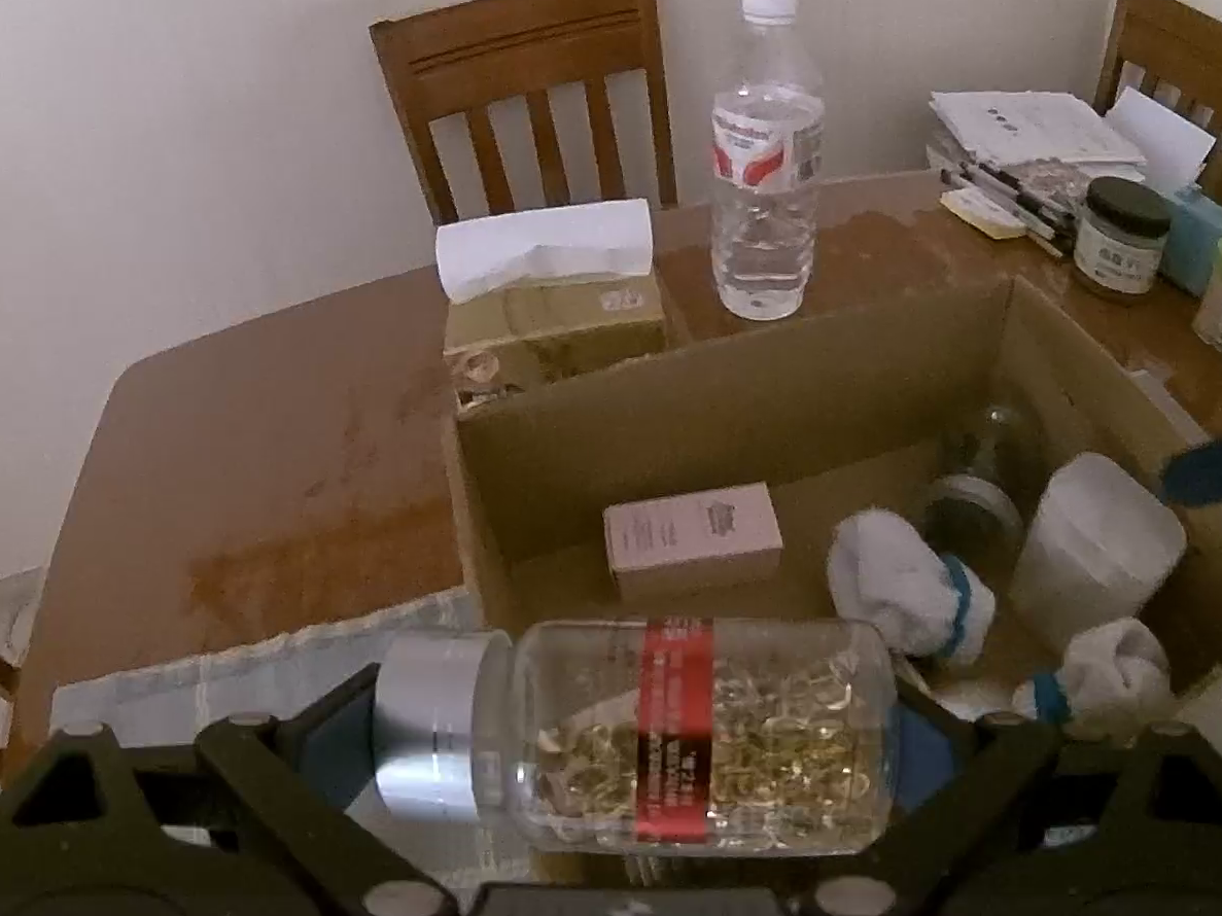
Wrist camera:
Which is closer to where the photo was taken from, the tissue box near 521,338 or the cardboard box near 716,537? The cardboard box
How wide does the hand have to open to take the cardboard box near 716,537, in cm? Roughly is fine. 4 cm
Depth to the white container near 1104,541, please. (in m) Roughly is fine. 0.26 m
